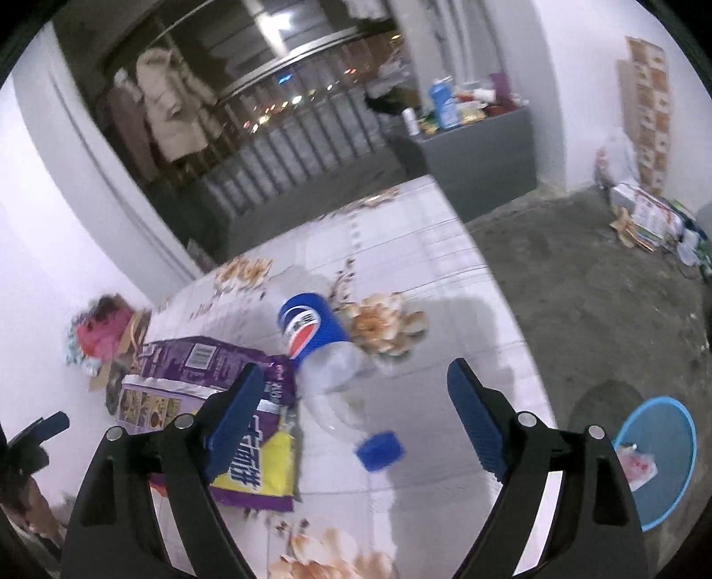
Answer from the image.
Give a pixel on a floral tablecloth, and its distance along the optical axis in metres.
(423, 250), 0.34 metres
